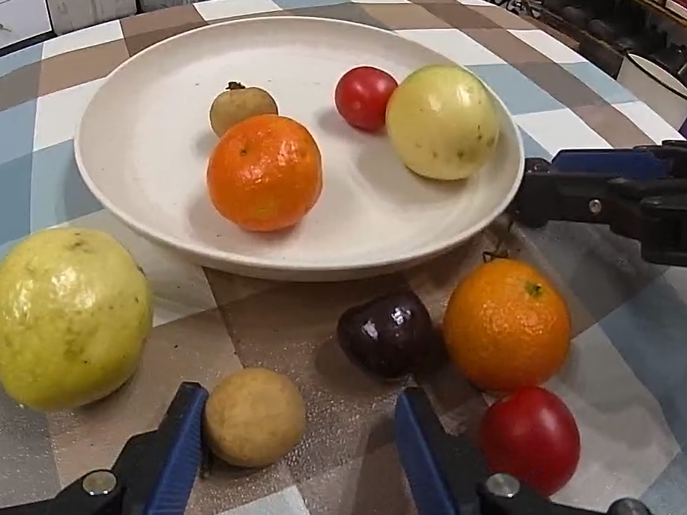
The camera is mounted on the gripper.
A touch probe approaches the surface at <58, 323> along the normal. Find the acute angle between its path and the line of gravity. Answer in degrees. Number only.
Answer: 39
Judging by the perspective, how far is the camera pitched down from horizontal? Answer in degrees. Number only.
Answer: 49
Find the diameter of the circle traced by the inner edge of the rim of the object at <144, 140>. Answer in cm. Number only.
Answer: 19.1
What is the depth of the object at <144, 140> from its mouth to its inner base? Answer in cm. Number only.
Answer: 2.5
